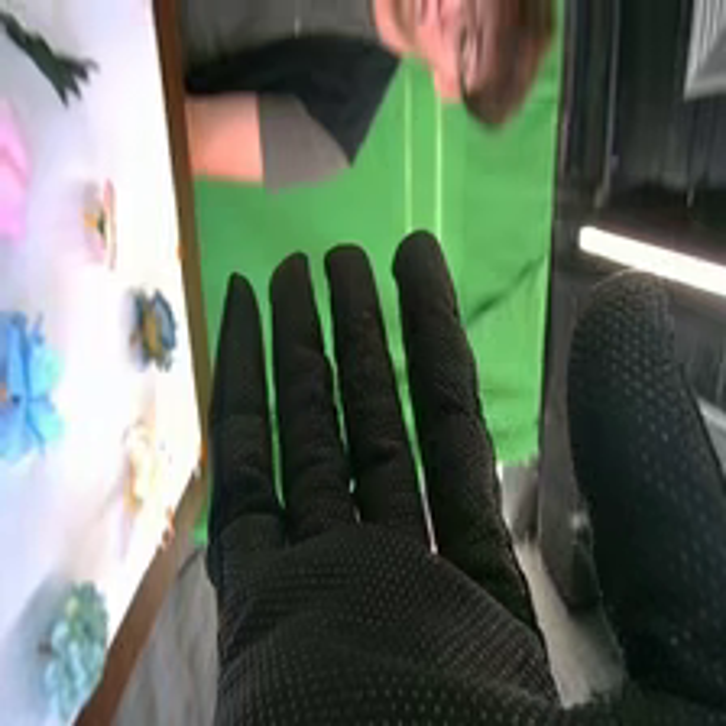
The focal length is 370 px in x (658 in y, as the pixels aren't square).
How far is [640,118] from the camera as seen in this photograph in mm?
2118

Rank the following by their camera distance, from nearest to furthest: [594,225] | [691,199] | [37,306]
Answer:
[37,306] < [691,199] < [594,225]

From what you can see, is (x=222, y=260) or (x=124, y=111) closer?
(x=124, y=111)

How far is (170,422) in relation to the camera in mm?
376

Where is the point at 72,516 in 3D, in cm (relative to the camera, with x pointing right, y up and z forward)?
(-19.7, -5.9, 24.3)

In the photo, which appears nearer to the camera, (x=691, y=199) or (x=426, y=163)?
(x=426, y=163)

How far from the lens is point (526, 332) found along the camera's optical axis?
1.51 m

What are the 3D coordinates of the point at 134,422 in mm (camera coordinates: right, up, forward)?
(-201, -30, 315)

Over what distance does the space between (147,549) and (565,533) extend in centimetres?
315.4

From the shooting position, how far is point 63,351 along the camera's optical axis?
240mm

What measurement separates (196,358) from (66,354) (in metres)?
0.20

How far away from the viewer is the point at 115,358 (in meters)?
0.29

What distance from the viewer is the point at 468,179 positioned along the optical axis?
4.750 feet

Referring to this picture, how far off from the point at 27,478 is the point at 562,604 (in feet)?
10.91

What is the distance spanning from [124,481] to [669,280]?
2255mm

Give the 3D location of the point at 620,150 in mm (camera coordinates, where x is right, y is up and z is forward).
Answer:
(1587, 737, 2266)

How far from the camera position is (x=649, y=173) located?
2.10 m

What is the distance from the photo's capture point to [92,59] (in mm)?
282

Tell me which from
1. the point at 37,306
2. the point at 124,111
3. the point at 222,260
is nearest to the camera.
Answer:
the point at 37,306

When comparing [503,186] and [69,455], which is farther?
[503,186]

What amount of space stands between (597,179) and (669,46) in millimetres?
587

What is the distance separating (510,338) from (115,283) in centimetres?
146.3

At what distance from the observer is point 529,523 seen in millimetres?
3267
